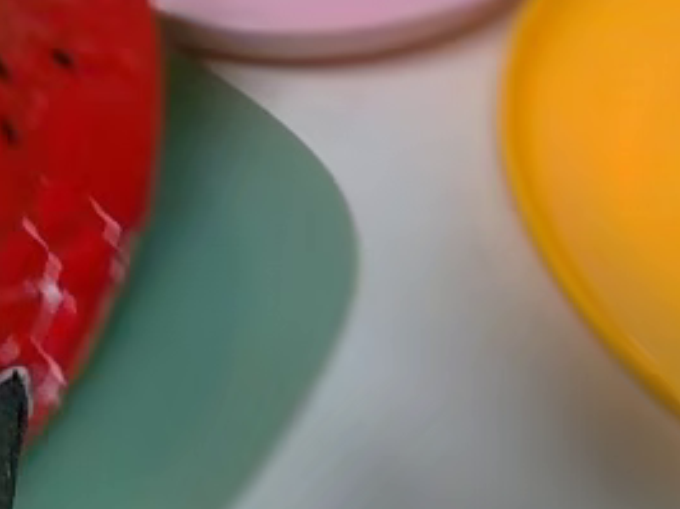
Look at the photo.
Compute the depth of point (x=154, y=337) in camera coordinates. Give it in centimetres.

22.5 cm.

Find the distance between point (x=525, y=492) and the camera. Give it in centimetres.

Looks like 21.0 cm.

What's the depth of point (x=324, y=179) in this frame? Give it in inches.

Roughly 10.1 in.

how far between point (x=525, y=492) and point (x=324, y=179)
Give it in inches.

3.7 in or so.

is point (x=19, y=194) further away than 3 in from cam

yes

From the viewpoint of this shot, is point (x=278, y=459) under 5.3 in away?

no

